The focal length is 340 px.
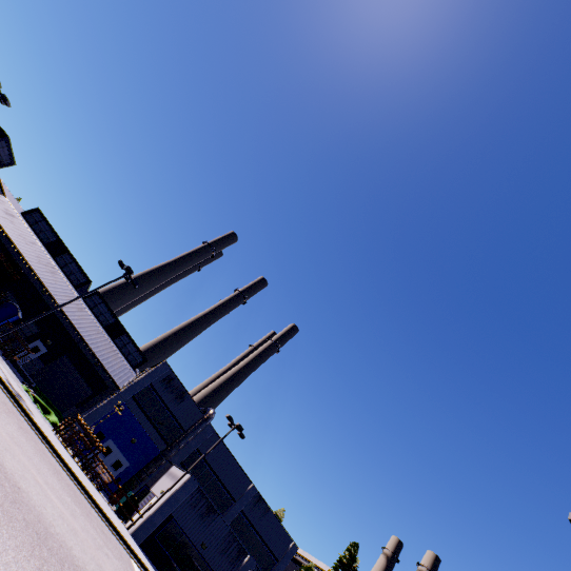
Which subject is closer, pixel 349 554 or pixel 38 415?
pixel 38 415

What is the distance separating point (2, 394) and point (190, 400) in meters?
19.0

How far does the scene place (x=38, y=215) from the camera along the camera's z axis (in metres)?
42.4

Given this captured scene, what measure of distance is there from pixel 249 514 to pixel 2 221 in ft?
124

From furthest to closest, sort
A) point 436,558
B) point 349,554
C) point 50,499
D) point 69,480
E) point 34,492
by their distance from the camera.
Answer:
1. point 436,558
2. point 349,554
3. point 69,480
4. point 50,499
5. point 34,492

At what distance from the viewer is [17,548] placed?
6801 mm

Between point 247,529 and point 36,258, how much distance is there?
114ft

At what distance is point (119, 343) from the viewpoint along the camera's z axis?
42.6 meters

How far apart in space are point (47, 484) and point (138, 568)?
9.92m

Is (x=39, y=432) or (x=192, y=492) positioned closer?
(x=39, y=432)

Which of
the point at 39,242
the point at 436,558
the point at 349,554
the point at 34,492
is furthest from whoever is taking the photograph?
the point at 436,558

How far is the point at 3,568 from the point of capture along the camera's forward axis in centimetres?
580

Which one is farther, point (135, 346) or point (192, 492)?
point (135, 346)

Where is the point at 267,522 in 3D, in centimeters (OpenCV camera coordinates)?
(-187, 2516, 3513)

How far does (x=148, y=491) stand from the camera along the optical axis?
2893cm

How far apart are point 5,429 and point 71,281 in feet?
109

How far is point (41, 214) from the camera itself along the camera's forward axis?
139 ft

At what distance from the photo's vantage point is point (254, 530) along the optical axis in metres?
34.3

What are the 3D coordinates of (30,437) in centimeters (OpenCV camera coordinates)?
(-1196, 721, 1615)

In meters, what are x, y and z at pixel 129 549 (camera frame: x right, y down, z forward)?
(-8.81, 15.01, 19.05)

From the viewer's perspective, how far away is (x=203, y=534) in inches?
985

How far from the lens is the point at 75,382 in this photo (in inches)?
1450

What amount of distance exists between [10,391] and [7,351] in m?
17.6
